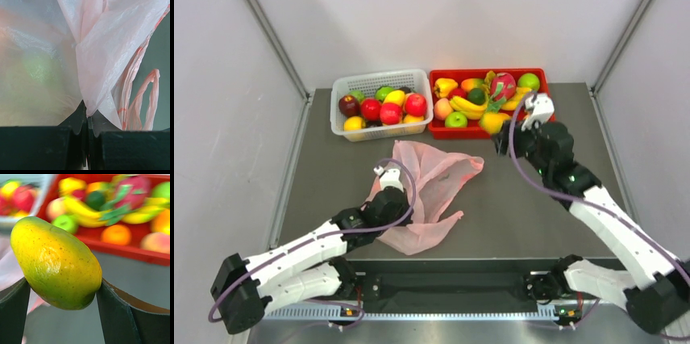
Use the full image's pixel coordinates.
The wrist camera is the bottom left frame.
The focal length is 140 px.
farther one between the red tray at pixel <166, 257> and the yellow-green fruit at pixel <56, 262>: red tray
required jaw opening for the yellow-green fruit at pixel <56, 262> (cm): 5.8
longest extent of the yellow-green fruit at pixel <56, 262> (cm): 8.8
